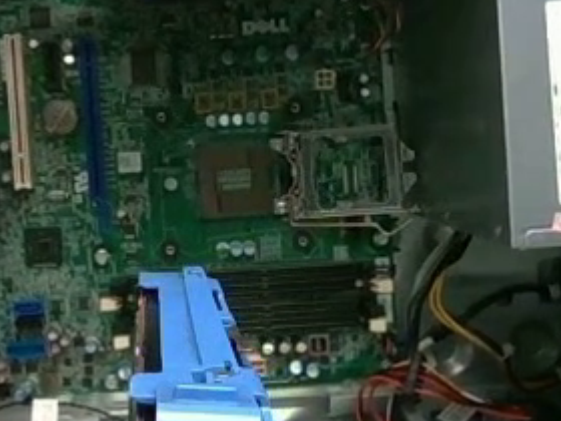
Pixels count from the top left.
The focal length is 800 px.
What distance is point (505,77) from the camera at?
Options: 0.315 m | 0.610 m
0.315 m
What depth would a depth sensor at the camera report for point (351,191)?
Options: 0.453 m | 0.311 m
0.453 m
Report the depth value at point (293,145).
Options: 0.445 m | 0.836 m
0.445 m
